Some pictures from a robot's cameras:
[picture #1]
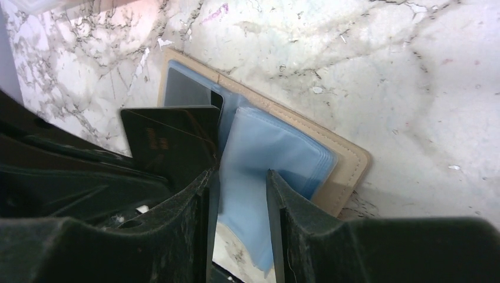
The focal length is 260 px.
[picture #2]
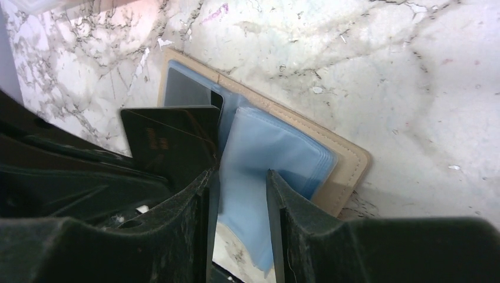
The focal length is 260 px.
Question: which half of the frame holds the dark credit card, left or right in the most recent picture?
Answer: left

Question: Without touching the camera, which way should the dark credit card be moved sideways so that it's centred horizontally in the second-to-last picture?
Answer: right

